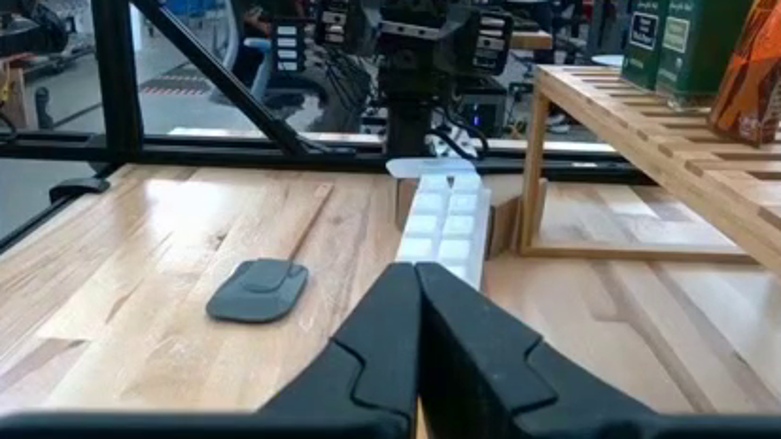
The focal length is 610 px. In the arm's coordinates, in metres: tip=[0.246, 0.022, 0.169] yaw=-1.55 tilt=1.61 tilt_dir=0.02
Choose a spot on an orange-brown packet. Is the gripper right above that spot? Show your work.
Orange-brown packet: pixel (774, 38)
Where the gripper would land: below the picture
Error right in the picture ≈ 0.175 m
Error up in the picture ≈ 0.179 m
Picture right, in the arm's axes = (cos(yaw), sin(yaw)) = (cos(-1.55), sin(-1.55)) = (0.021, -1.000)
Picture up, in the arm's axes = (-sin(yaw), cos(yaw)) = (1.000, 0.021)
Move = error right × picture right + error up × picture up = 0.175 × (0.021, -1.000) + 0.179 × (1.000, 0.021) = (0.183, -0.171) m
Target = tip + move = (0.246, 0.022) + (0.183, -0.171) = (0.429, -0.149) m
Distance to move = √(0.183² + (-0.171)²) = 0.250 m
Lined up (within 0.02 m)? 0.250 ≥ 0.02, so no
